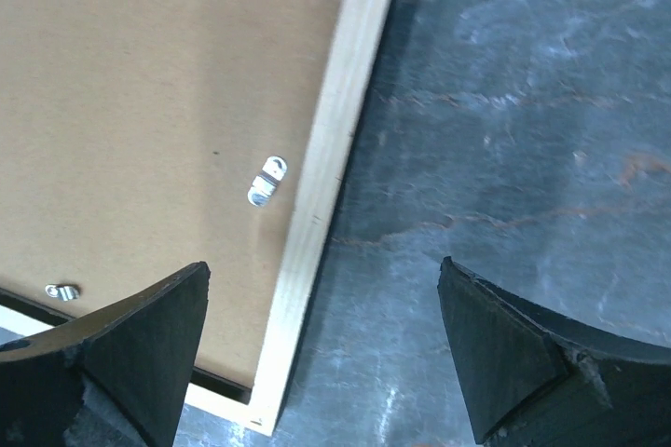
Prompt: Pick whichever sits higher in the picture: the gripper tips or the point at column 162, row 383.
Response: The gripper tips.

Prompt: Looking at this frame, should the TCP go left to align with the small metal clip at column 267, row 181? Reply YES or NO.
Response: YES.

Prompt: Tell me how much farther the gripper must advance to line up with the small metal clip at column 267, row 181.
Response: 1.6in.

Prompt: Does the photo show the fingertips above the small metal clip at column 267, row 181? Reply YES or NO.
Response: NO.

